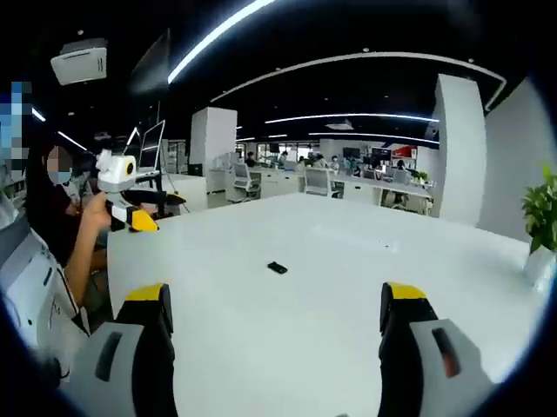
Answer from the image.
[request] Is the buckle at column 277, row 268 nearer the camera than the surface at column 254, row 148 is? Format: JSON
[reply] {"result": true}
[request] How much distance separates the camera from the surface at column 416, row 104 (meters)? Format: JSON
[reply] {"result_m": 2.66}
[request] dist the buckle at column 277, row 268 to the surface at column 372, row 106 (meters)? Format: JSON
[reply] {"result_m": 4.71}
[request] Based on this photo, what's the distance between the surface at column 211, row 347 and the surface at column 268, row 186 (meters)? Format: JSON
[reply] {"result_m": 3.12}
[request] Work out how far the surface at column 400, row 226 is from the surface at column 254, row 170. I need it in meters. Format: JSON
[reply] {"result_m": 3.27}
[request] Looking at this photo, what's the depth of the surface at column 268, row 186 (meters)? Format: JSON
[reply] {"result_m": 3.24}
